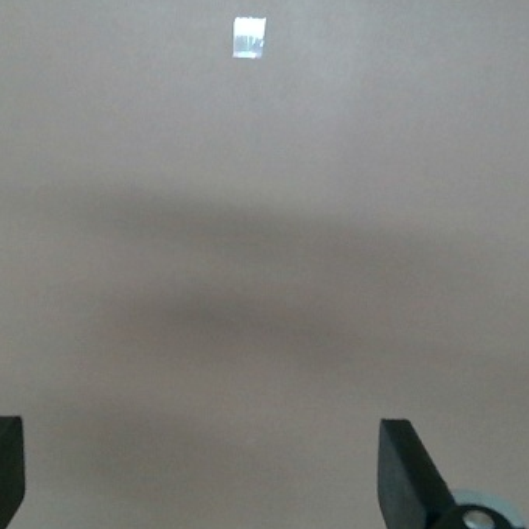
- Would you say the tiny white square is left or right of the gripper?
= right
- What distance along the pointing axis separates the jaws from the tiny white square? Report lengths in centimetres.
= 33.0
